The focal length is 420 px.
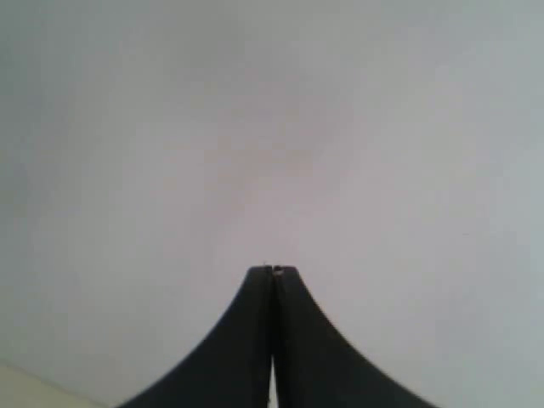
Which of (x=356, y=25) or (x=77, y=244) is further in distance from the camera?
(x=77, y=244)

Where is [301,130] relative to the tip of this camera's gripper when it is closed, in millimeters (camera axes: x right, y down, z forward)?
(41, -107, 448)

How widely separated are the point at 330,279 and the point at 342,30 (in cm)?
35.8

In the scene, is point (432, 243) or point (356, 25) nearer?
point (356, 25)

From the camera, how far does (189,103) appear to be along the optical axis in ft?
1.994

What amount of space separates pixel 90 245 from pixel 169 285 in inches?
5.12

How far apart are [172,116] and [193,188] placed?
4.35 inches

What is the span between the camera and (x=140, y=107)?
601mm

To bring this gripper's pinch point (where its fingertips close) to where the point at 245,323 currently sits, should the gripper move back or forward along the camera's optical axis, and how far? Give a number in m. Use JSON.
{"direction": "back", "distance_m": 0.035}

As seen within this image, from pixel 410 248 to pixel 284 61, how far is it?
0.332 m

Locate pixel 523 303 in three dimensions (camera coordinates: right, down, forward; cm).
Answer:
(38.7, 18.1, 64.6)

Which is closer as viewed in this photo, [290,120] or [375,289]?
[290,120]

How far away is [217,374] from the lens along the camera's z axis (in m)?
0.067

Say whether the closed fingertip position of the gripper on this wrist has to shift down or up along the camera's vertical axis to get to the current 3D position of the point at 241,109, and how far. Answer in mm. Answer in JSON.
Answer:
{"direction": "up", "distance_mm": 135}

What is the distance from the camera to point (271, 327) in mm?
97

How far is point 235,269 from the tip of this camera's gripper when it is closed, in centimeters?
54.9

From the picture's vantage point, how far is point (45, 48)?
0.555 metres

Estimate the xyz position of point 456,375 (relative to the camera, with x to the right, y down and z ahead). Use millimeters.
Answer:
(298, 304, 677)

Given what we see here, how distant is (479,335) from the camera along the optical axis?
0.658m

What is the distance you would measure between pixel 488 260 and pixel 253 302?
632 mm

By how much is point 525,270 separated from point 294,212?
35.5 centimetres

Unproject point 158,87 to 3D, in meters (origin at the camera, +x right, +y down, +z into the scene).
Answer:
(-0.159, -0.140, 0.599)

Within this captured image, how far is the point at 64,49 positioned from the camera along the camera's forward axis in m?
0.559

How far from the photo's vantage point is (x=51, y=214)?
604 mm

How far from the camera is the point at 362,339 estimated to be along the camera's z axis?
664 millimetres
